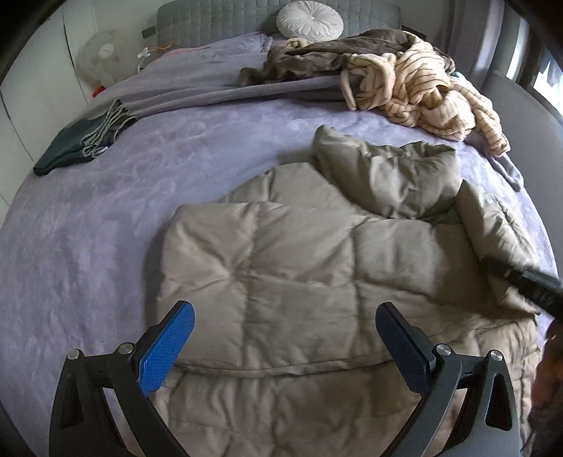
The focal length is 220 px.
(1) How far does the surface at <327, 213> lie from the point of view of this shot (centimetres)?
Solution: 22.4
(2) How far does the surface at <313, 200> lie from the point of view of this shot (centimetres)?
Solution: 23.4
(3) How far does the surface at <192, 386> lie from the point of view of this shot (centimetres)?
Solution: 15.5
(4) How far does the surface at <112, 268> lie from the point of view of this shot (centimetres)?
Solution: 22.1
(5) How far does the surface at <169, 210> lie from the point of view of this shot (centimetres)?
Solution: 27.0
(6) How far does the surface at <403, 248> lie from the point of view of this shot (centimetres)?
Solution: 20.0
